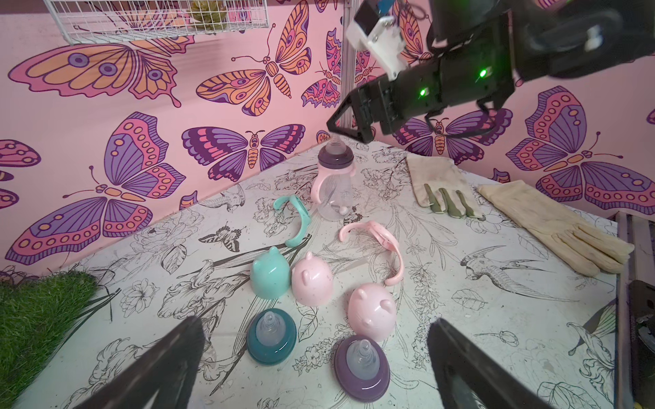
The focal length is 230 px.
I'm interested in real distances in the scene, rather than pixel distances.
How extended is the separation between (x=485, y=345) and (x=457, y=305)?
5.4 centimetres

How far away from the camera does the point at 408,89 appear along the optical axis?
27.9 cm

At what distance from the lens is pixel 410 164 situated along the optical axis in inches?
26.26

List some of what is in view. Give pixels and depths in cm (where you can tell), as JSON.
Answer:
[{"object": "teal cap", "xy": [270, 275], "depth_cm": 35.2}, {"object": "teal nipple collar", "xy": [272, 336], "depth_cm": 29.5}, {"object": "loose teal handled ring", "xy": [305, 220]}]

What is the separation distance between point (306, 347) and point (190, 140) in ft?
1.556

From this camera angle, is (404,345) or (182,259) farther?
(182,259)

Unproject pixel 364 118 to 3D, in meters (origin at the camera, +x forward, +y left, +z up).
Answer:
(0.300, -0.062, 0.100)

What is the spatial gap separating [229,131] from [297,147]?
238 millimetres

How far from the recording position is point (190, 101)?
0.505 metres

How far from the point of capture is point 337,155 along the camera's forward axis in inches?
16.33

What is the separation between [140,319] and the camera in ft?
1.146

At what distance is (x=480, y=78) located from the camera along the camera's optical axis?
0.761 feet

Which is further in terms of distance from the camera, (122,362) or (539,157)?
(539,157)

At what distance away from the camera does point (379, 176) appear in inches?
24.94

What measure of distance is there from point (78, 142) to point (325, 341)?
1.708ft

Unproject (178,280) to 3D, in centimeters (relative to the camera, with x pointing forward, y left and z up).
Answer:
(40.1, 24.1, -13.1)

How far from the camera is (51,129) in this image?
37.6 centimetres

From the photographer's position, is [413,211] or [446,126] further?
[446,126]
